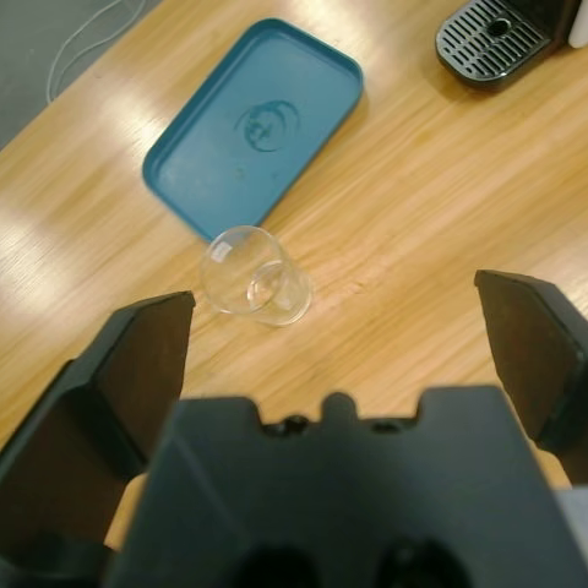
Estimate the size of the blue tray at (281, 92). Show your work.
Physical size ≈ 23.9 cm
Opposite edges: (181, 216), (321, 41)
Apparent size = sqrt((321 - 181)^2 + (216 - 41)^2) = 224 px
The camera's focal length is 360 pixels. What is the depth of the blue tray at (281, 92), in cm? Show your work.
Distance from the camera = focal length * physical size / apparent size = 360 * 23.9 / 224 = 38.4 cm
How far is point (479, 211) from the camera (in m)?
0.326
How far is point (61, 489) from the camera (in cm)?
6.6
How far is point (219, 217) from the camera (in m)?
0.390
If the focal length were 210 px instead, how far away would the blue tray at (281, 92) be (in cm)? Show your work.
Distance from the camera = focal length * physical size / apparent size = 210 * 23.9 / 224 = 22.4 cm
